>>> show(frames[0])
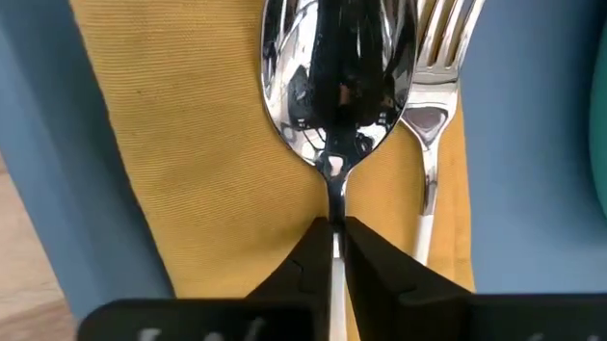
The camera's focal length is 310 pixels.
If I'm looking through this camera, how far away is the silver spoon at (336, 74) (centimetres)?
9.1
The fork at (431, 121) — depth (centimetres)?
10.8
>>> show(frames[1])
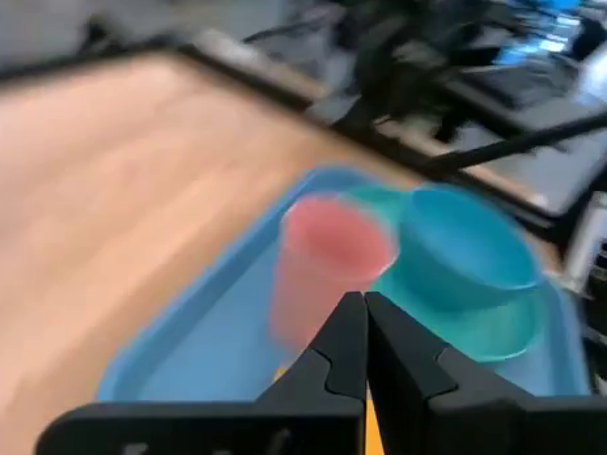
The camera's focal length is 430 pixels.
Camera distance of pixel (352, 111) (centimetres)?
66.8
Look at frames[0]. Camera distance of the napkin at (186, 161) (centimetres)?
8.9
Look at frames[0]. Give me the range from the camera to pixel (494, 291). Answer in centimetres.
15.7
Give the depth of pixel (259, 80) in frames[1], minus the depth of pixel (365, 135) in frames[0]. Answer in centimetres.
58.8
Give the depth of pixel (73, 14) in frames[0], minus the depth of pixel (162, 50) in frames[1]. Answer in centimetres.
-59.6
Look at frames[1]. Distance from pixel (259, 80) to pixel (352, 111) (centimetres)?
15.9
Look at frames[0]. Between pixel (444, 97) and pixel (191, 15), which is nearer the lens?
pixel (191, 15)
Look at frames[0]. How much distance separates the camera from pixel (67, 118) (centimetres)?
8.1
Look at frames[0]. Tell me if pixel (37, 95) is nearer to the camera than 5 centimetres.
no
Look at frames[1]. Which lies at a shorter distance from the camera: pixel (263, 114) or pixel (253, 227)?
pixel (253, 227)
